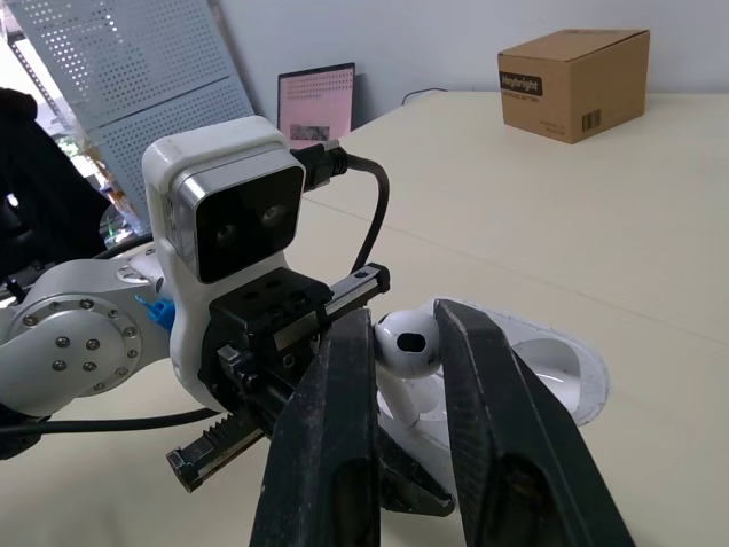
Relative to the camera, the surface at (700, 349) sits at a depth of 10 inches.
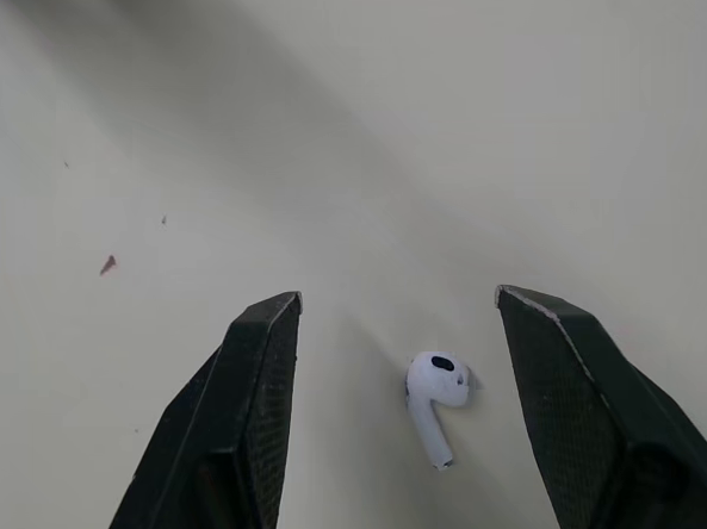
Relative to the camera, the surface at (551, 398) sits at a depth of 3 inches.
